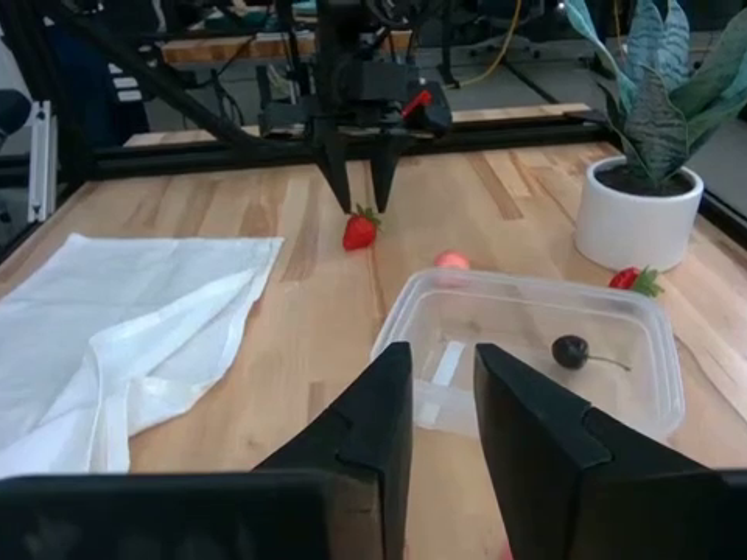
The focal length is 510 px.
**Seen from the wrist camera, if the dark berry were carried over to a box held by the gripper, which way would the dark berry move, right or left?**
left

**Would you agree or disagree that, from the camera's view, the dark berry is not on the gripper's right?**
disagree

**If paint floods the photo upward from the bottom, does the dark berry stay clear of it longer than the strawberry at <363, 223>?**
no

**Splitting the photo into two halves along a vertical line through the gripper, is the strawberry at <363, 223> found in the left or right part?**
left

